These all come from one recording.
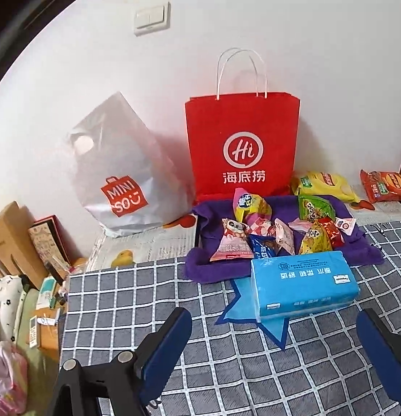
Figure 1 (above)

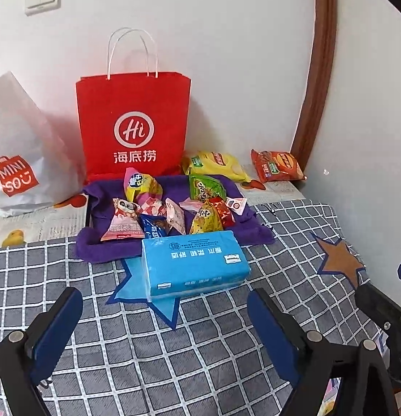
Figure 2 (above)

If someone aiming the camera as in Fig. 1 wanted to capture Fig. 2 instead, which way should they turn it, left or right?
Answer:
Right
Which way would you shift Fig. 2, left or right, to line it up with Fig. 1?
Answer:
Right
